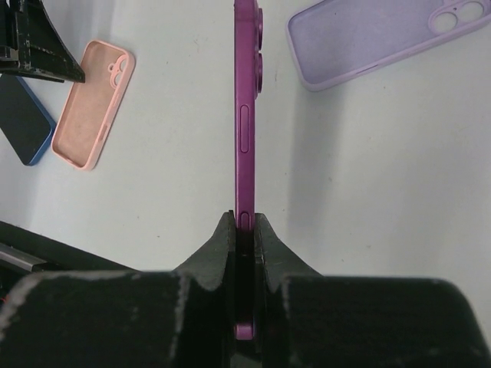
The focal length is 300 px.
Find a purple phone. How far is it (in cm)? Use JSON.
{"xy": [248, 11], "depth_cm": 11.0}
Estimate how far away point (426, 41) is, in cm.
23.4
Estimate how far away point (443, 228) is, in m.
0.228
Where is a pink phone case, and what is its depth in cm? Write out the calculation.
Position in the image: (108, 65)
Edges: (70, 163), (114, 46)
Span in pixels = √((114 - 70)² + (163 - 46)²) = 125 px
Physical span ≈ 15.5 cm
Distance = focal length × physical span / span in pixels = 300 × 15.5 / 125 = 37.2 cm
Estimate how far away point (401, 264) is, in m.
0.237
